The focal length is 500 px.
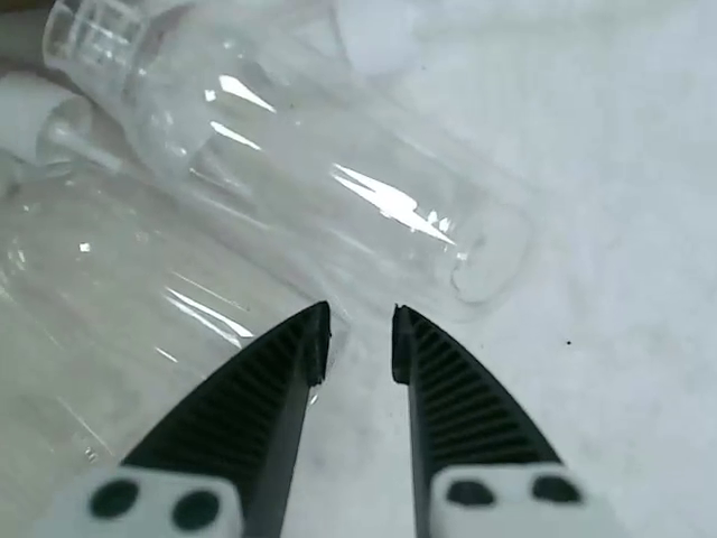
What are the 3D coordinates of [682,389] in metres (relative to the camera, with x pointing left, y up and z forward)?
(-0.110, -0.042, 0.178)

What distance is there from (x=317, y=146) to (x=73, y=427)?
0.140 meters

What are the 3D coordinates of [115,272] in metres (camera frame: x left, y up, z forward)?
(0.086, -0.001, 0.173)

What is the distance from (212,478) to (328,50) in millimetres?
121

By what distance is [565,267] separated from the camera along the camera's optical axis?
0.546 ft

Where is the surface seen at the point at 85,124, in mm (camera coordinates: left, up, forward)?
(85, 43, 152)

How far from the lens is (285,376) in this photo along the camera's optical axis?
0.111 metres

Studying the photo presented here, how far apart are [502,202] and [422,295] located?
40 mm

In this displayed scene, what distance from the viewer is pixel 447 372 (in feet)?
0.368

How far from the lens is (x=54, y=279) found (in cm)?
17.4

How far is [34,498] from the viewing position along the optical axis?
19.9 centimetres

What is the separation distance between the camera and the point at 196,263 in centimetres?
17.0

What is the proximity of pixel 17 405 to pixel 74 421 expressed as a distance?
2.2 cm

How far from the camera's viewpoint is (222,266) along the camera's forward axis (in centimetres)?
17.0

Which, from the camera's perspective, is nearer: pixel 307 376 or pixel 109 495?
pixel 109 495

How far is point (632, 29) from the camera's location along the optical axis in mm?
146

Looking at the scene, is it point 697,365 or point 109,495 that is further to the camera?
point 697,365

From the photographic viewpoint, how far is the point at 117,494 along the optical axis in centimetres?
7.3

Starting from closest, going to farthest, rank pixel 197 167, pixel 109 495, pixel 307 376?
pixel 109 495 → pixel 307 376 → pixel 197 167

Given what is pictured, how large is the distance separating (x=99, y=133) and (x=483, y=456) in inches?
5.76

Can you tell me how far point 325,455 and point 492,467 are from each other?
12.2 cm

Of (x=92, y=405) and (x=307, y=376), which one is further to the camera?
(x=92, y=405)

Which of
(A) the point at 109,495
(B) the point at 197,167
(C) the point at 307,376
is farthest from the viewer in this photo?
(B) the point at 197,167
